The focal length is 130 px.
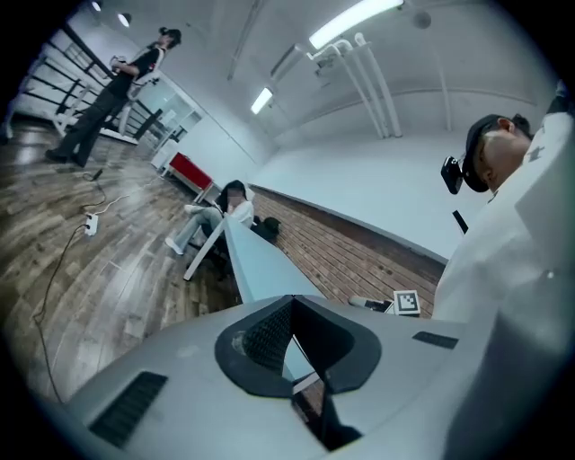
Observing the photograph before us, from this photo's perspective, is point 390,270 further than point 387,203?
No

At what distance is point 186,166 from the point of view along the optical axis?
285.9cm

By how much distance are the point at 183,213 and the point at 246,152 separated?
9.449ft

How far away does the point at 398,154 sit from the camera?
1154 mm

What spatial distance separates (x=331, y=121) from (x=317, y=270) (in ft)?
8.88

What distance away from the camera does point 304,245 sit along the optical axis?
59.50 inches

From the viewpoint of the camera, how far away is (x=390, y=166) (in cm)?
115.6

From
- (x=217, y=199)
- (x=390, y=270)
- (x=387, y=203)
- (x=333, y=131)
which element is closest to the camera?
(x=390, y=270)

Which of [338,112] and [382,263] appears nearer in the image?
[382,263]

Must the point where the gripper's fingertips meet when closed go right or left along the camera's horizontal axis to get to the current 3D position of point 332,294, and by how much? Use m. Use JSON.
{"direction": "right", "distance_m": 0.331}

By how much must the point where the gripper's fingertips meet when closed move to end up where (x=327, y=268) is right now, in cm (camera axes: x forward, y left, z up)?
(107.9, -32.0, -29.6)

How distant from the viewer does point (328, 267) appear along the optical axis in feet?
3.90

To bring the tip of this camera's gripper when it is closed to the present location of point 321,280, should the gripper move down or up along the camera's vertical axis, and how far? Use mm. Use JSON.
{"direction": "down", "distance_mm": 403}

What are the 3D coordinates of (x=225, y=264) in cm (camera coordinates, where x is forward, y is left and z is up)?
(188.1, 97.3, -52.0)

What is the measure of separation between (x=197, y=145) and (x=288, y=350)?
4.88 metres

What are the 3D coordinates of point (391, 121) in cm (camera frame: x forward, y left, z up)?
(118.6, -123.6, 134.0)

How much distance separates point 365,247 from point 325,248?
0.38 m

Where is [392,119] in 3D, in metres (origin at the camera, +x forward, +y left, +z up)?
(1.152, -1.226, 1.340)

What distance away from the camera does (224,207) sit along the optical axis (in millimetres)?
1425

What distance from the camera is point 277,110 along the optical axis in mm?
2803

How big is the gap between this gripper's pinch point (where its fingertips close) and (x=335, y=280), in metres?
1.10

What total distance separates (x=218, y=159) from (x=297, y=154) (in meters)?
2.51

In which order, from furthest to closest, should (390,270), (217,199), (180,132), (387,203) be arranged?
(180,132) > (217,199) > (387,203) > (390,270)

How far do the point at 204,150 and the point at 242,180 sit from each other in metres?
1.50

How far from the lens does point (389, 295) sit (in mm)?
769

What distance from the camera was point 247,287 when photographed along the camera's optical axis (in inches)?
16.23

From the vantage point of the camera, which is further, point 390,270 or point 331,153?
point 331,153
